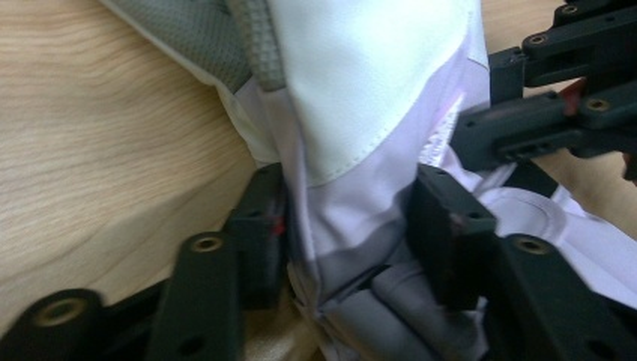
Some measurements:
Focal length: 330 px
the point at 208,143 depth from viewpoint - 0.111 m
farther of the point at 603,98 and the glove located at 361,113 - the point at 603,98
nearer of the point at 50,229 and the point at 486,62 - the point at 50,229
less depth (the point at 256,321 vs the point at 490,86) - the point at 256,321
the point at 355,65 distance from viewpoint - 0.072 m
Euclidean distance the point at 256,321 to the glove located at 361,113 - 0.063 m
